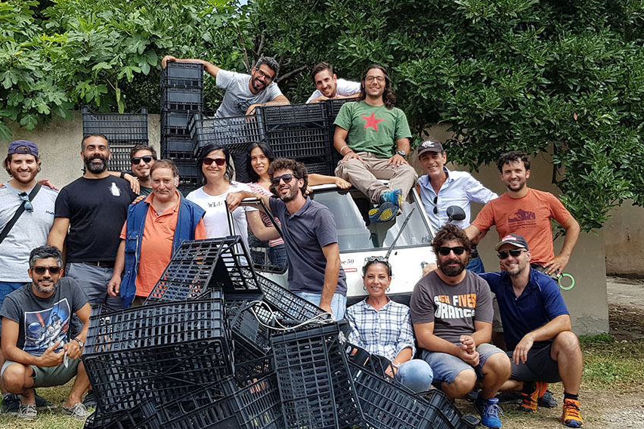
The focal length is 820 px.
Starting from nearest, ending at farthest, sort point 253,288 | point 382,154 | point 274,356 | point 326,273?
point 274,356
point 253,288
point 326,273
point 382,154

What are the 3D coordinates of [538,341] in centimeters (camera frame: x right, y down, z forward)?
(171, 101, 649)

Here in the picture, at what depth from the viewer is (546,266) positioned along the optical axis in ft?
23.1

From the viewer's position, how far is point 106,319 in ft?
14.6

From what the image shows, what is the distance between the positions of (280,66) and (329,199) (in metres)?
3.31

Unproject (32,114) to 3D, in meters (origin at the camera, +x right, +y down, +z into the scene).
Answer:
(-3.27, -1.13, 9.14)

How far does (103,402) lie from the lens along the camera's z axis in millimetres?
4561

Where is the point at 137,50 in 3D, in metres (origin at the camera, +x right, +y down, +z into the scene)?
(-2.15, -1.91, 9.53)

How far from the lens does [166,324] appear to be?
14.0 ft

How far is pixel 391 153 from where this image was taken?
317 inches

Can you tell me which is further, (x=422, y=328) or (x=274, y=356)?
(x=422, y=328)

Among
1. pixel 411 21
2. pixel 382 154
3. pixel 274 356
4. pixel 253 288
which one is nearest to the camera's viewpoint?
pixel 274 356

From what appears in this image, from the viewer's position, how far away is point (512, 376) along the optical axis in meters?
6.61

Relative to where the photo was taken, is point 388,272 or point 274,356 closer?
point 274,356

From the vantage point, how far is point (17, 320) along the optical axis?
6264 mm

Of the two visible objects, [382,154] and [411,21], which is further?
[411,21]

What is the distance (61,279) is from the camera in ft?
21.2

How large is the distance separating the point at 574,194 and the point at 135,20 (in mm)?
5315

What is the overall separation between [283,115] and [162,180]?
2.35 m

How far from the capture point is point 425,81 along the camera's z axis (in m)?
8.87

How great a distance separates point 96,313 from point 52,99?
5171 mm

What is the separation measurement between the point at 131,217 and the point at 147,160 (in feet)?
3.49

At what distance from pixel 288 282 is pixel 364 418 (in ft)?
6.96
